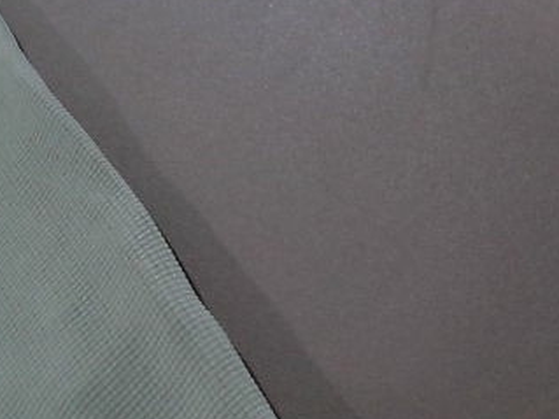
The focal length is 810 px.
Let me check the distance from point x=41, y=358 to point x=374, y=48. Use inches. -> 5.1 inches.
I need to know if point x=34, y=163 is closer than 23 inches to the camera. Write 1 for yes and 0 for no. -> 1
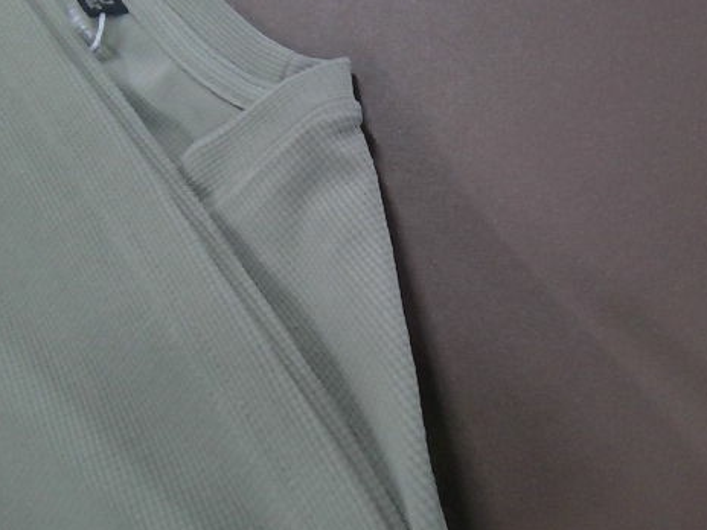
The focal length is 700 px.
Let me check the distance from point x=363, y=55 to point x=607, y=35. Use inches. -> 3.0 inches.
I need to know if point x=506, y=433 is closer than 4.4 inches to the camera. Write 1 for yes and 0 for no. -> 0
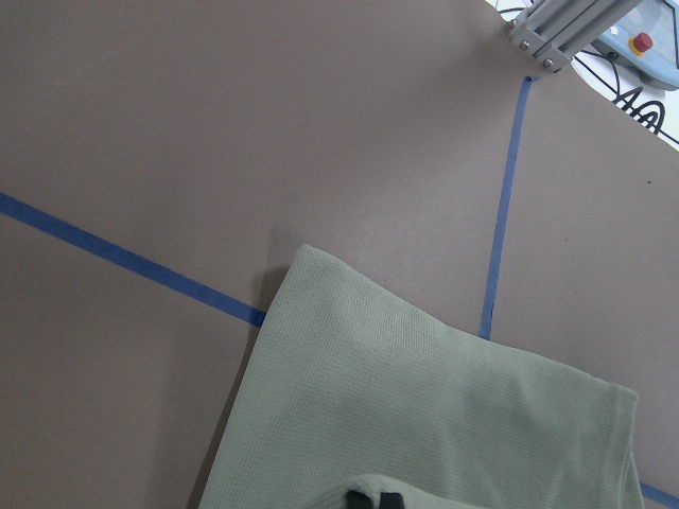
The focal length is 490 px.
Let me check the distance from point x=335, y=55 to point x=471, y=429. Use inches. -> 12.0 inches.
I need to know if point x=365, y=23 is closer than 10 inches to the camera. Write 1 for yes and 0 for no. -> 0
